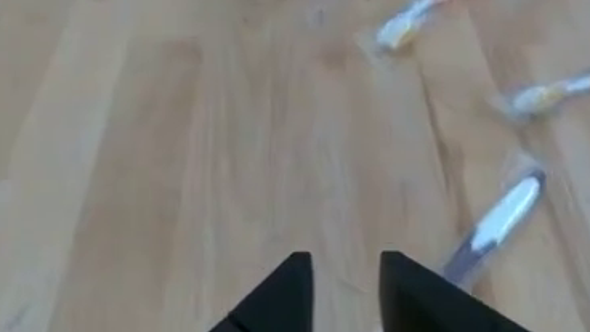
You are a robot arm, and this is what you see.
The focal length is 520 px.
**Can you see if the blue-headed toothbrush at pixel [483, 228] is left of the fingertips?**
no

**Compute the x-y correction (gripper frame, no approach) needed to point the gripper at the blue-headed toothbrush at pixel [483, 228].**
8.1cm right, 5.4cm down

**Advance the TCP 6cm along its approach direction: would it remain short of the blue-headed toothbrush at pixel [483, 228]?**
yes

